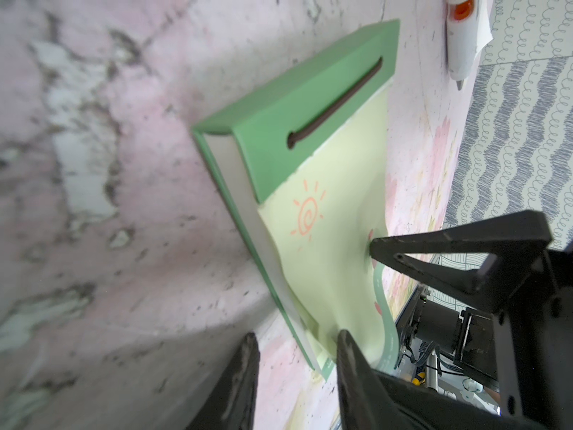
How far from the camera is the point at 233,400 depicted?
6.6cm

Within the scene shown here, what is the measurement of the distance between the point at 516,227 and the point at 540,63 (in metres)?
0.617

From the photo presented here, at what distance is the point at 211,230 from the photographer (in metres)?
0.072

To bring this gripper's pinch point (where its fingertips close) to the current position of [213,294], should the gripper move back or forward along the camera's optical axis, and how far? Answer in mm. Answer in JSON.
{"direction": "back", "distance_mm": 18}

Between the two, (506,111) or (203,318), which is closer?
(203,318)

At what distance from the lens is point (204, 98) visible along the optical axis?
0.202ft

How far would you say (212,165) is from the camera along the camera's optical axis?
0.065m

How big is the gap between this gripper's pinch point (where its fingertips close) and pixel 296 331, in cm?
2.2

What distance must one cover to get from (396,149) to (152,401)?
19.3cm

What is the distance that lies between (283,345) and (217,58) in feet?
0.373

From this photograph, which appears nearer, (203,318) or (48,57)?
(48,57)

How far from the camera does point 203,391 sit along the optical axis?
3.33 inches

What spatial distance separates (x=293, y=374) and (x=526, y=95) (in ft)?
2.279

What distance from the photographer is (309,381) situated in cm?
15.2

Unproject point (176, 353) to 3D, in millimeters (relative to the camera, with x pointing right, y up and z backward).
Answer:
(-32, -38, -73)

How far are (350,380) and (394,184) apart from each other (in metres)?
0.164

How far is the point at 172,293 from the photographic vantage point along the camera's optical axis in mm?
67

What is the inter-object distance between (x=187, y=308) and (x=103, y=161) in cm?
4.3

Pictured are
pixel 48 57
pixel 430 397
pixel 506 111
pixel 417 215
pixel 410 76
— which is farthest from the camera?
pixel 506 111

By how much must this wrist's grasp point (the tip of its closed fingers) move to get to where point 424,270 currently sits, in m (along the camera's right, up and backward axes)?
(0.080, 0.017, -0.049)

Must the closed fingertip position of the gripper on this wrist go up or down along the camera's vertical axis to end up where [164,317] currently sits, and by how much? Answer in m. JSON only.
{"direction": "up", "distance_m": 0.022}

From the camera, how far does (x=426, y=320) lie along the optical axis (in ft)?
1.226

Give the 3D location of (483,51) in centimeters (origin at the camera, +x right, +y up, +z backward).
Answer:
(44.6, 34.7, -51.6)

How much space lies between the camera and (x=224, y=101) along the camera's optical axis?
0.215 ft

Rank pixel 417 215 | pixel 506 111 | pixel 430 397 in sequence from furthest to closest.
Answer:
pixel 506 111
pixel 417 215
pixel 430 397

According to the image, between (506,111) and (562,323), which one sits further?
(506,111)

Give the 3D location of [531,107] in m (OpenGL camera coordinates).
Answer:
(0.521, 0.214, -0.482)
